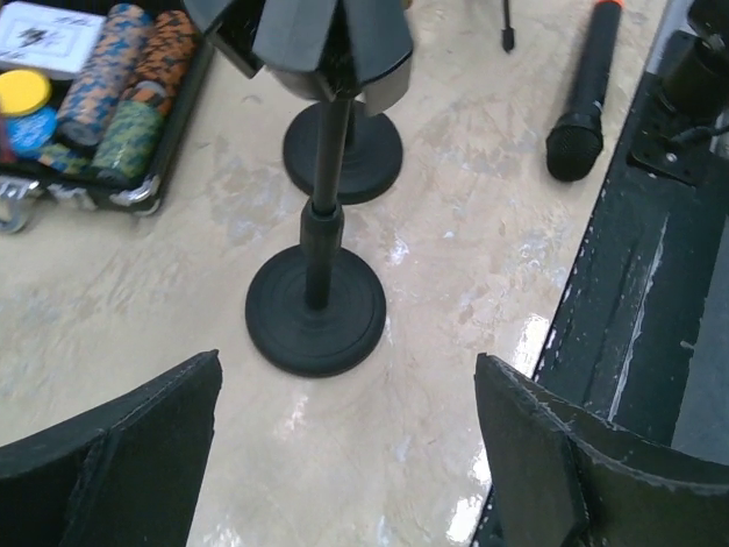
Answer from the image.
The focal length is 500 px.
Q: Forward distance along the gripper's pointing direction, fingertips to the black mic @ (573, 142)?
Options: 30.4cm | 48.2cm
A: 30.4cm
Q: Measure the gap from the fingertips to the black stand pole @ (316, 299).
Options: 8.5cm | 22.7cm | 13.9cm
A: 22.7cm
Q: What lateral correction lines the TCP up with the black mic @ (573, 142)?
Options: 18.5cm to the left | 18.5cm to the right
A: 18.5cm to the right
